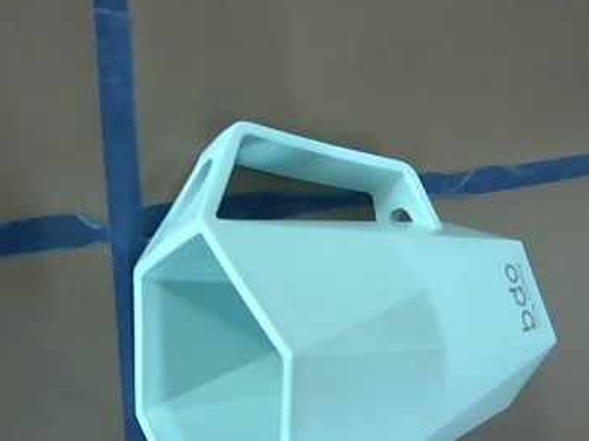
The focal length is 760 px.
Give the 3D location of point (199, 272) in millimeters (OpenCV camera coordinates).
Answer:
(-27, 15, 220)

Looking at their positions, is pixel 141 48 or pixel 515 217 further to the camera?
pixel 515 217

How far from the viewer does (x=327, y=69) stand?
0.249 metres

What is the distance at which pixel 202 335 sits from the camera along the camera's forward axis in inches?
9.07

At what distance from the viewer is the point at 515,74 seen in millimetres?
297

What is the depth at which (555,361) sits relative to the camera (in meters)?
0.329

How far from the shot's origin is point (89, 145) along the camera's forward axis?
21.0cm

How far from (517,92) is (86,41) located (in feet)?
0.563

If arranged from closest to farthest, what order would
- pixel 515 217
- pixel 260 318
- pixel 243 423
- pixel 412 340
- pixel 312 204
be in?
pixel 260 318 → pixel 412 340 → pixel 243 423 → pixel 312 204 → pixel 515 217

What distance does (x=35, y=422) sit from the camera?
21.1 centimetres

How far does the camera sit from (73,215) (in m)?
0.210

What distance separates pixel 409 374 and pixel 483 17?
0.158 meters

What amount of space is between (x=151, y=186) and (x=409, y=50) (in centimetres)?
10.6

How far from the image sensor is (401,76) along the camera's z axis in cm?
26.6

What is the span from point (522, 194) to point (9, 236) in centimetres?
19.7

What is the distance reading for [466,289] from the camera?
208 millimetres

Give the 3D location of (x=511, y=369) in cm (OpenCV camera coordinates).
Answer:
(6.1, 4.2, 21.4)

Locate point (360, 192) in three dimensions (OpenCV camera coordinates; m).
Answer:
(0.022, -0.010, 0.259)

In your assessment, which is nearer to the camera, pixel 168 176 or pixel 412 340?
pixel 412 340

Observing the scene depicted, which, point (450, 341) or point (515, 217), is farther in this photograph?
point (515, 217)

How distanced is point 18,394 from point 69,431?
18 mm

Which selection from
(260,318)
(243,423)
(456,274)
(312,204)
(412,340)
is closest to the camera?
(260,318)

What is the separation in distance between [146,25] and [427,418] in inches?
5.16
